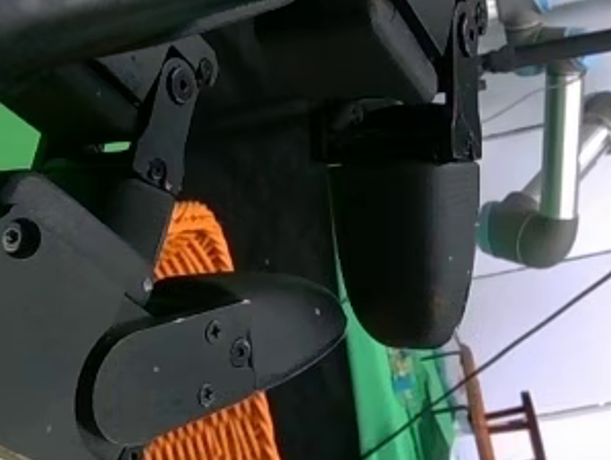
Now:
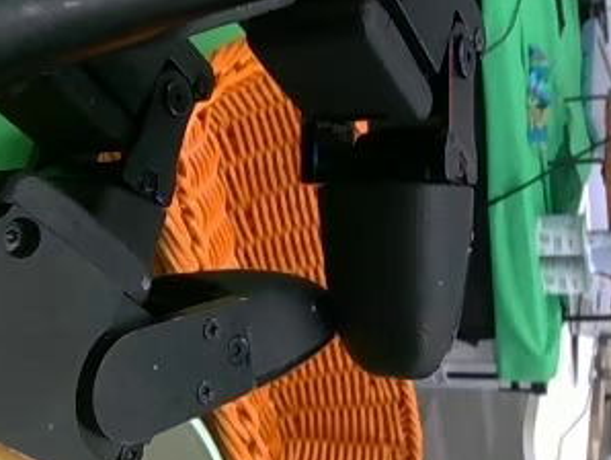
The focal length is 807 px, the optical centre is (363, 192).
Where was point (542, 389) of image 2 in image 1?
out of view
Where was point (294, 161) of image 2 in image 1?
hidden
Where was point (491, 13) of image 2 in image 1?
hidden
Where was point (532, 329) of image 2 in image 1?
out of view
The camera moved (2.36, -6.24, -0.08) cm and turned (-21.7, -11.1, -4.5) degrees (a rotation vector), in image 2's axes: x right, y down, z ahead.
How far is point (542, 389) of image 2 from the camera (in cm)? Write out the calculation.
Same point in image 1: out of view, so can't triangulate
Depth by eye ≈ 103.3 cm
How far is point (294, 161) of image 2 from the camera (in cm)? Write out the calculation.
Same point in image 1: hidden, so can't triangulate
Depth by eye ≈ 43.4 cm
